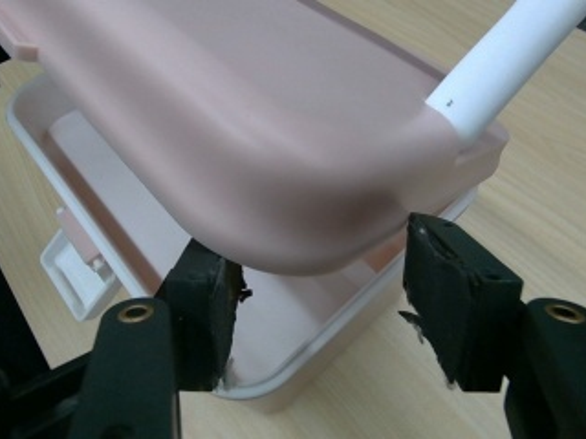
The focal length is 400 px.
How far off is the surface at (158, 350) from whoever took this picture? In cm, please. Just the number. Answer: 6.0
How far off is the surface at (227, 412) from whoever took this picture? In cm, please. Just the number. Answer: 25.4
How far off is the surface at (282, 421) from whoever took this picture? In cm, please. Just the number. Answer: 25.0
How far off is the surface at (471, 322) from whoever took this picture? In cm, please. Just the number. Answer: 7.2
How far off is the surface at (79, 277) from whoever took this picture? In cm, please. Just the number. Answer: 19.2
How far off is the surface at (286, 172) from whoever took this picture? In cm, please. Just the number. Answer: 7.7
